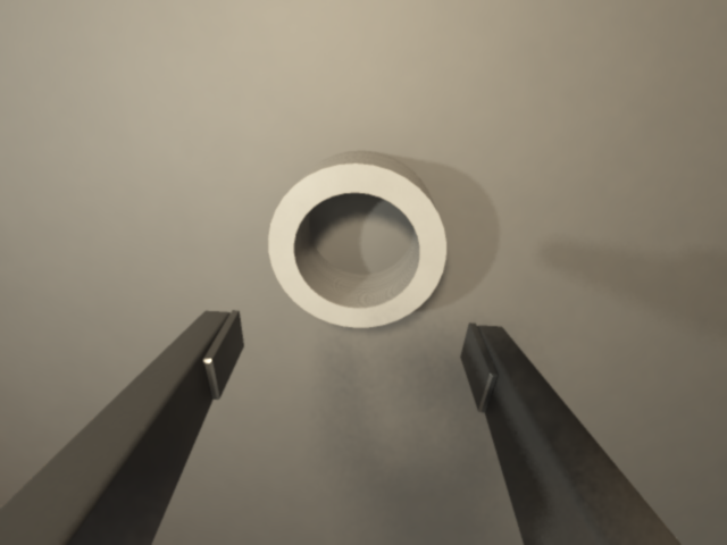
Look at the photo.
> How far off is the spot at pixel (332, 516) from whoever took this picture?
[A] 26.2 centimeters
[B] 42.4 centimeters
B
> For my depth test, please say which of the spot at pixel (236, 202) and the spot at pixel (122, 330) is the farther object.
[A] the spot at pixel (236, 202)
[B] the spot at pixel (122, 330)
B
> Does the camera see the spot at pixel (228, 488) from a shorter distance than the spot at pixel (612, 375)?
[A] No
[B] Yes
A
